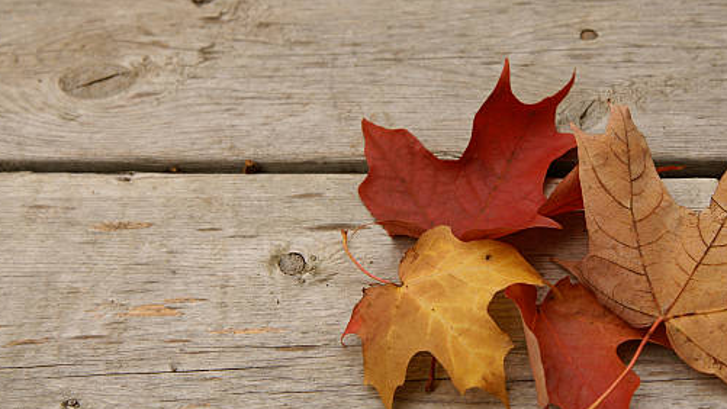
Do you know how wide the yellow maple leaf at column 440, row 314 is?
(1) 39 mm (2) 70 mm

(2)

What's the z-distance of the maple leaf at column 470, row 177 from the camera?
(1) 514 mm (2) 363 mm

(2)

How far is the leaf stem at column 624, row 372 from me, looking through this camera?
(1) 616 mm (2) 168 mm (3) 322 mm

(3)

